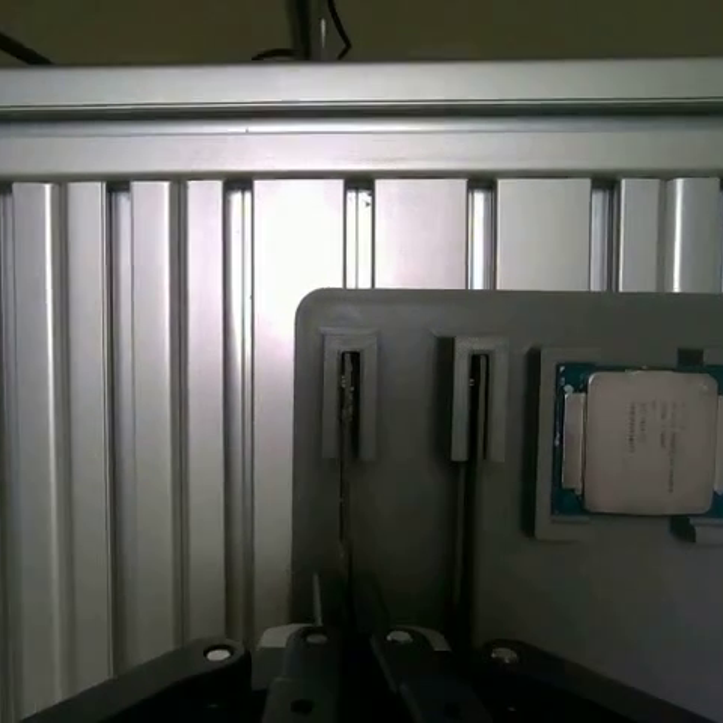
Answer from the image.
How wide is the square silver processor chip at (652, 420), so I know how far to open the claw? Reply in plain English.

The square silver processor chip at (652, 420) is roughly 3.8 centimeters across.

